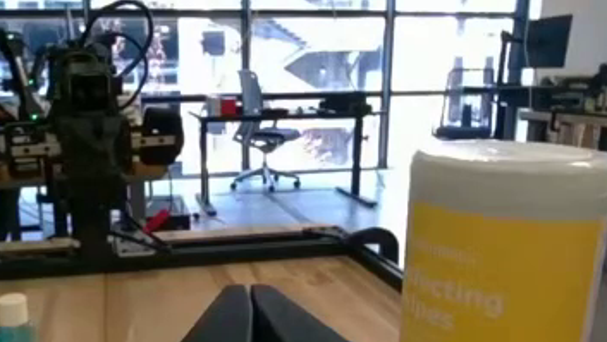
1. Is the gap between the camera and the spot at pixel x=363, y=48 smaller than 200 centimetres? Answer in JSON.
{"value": false}
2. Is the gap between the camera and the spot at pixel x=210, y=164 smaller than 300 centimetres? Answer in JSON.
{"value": false}
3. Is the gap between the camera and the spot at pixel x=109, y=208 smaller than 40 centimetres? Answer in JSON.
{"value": false}
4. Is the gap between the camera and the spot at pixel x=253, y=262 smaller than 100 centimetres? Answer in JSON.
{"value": true}
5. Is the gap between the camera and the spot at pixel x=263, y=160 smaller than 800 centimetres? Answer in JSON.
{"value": true}
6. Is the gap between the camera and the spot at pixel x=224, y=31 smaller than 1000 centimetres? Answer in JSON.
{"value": true}
